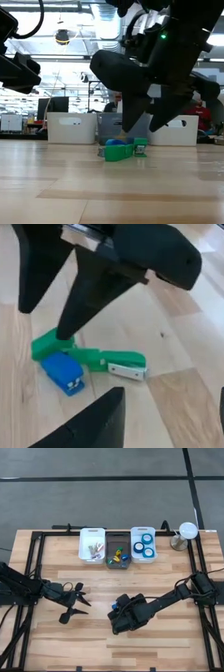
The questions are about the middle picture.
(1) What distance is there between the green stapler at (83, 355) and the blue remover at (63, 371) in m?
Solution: 0.027
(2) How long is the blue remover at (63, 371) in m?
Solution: 0.038
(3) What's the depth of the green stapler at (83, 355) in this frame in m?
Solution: 0.251
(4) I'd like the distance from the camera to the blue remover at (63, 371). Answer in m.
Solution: 0.229
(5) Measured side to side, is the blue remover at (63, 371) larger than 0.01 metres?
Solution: Yes
